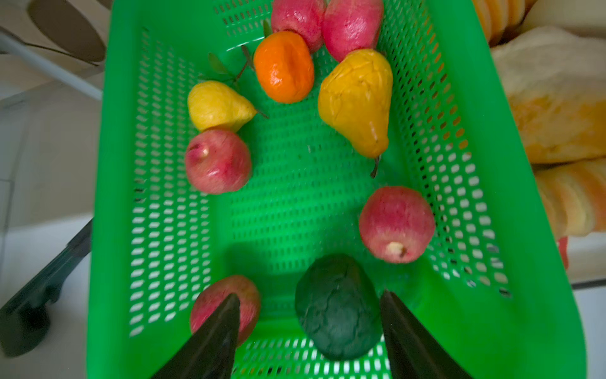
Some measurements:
Advance the TCP 0.1 metres along its approach direction: would it remain short of the pink fruit seen at (396,217)? Answer in JSON.
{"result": false}
Advance the TCP 0.04 metres along its approach direction: would it remain short of the green basket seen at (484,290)? Answer in JSON.
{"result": false}
Advance the TCP 0.08 metres along its approach direction: would it remain short of the yellow fruit seen at (219,108)? Answer in JSON.
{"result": true}
Advance the TCP 0.021 metres along its approach direction: would it remain short of the dark green fruit seen at (335,296)? Answer in JSON.
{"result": true}
Advance the TCP 0.03 metres along its approach direction: would it remain short of the red apple seen at (236,285)? Answer in JSON.
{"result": true}
gripper to the red apple seen at (236,285): go left or go right? Answer in JSON.
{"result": "left"}
